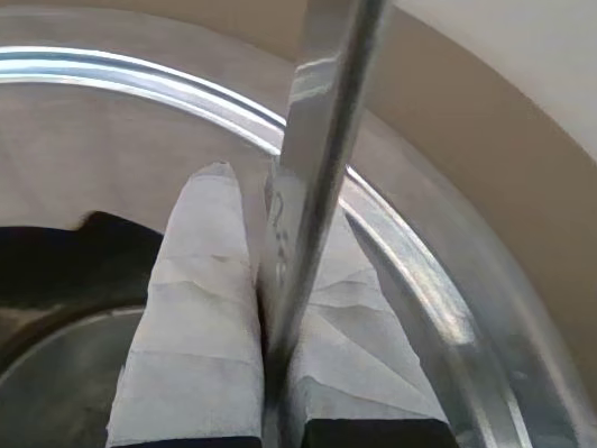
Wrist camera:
In the comparison between point (x=477, y=429) and point (x=403, y=52), the closer to the camera is point (x=477, y=429).
Straight-line distance, point (x=532, y=349) to point (x=493, y=263): 0.7 inches.
Between point (x=505, y=12) and point (x=532, y=349), the lens is nearest to point (x=532, y=349).
Measured from the camera, point (x=138, y=107) is 6.4 inches away.
In the real scene, point (x=505, y=12) and point (x=138, y=107) are separated by 3.4 inches, point to point.
The z-distance from the camera to point (x=493, y=263) is 5.8 inches.
The z-distance from the camera to point (x=586, y=185) is 6.2 inches.
